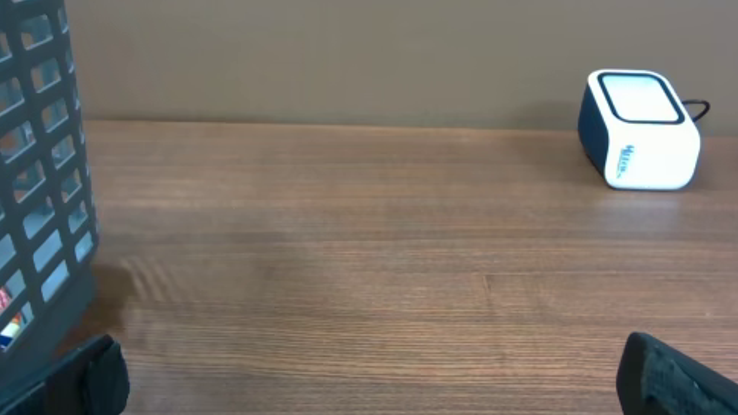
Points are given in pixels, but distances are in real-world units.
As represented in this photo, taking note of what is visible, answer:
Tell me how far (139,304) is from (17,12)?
19.8cm

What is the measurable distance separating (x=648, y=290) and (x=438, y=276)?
0.16 m

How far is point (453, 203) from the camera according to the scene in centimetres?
46.4

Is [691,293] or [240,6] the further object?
[240,6]

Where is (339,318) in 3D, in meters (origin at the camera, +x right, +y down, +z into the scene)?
(-0.020, 0.075, 0.340)

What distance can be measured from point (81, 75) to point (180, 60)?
0.13 m

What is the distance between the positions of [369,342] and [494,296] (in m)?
0.10

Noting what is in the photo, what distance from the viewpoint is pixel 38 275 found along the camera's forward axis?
28.0cm

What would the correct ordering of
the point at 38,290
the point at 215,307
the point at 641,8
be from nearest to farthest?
the point at 38,290 < the point at 215,307 < the point at 641,8

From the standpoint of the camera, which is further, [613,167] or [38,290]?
[613,167]

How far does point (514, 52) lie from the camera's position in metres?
0.58

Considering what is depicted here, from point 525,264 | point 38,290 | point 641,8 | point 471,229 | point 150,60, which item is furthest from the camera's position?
point 150,60

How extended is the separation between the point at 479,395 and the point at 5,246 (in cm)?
26.8

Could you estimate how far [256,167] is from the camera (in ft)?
1.70

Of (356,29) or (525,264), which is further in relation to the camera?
(356,29)

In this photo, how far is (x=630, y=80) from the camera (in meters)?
0.51

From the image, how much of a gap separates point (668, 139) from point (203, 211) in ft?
1.44

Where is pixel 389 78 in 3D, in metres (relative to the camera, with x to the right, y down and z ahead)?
(0.025, -0.158, 0.599)

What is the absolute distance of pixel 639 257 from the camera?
0.40 meters

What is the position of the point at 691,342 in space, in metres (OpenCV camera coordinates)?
(0.212, 0.088, 0.324)

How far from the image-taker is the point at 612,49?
568 mm

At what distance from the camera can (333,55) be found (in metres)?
0.59

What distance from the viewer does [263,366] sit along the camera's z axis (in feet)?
1.00
